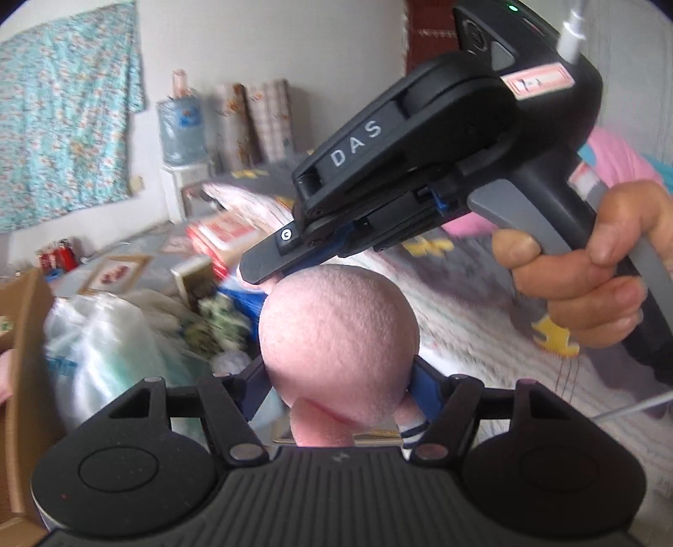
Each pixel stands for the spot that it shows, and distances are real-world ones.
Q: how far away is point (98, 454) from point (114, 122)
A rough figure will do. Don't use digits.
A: One hundred ninety-one centimetres
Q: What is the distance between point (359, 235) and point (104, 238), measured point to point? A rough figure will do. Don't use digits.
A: One hundred ninety-eight centimetres
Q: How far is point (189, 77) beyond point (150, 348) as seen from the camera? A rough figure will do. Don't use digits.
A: One hundred sixteen centimetres
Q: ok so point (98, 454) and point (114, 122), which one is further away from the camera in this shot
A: Point (114, 122)
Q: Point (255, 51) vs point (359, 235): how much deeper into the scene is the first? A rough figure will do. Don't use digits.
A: One hundred thirty-six centimetres
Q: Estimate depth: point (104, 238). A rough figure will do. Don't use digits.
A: One hundred fifty centimetres
